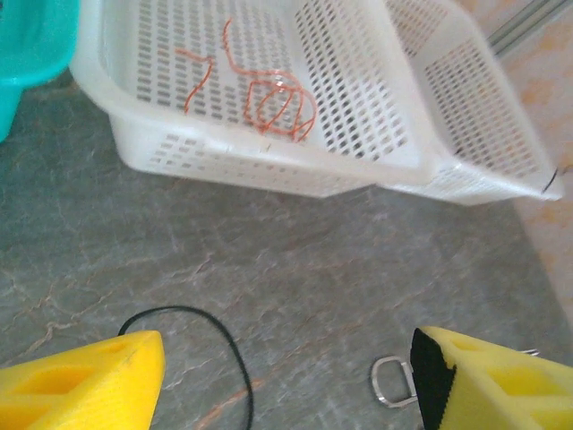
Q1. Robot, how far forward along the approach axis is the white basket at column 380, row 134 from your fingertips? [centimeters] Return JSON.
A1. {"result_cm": 25.9}

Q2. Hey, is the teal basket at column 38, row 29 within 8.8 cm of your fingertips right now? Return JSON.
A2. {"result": false}

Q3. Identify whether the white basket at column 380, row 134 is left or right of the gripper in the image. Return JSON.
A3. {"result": "right"}

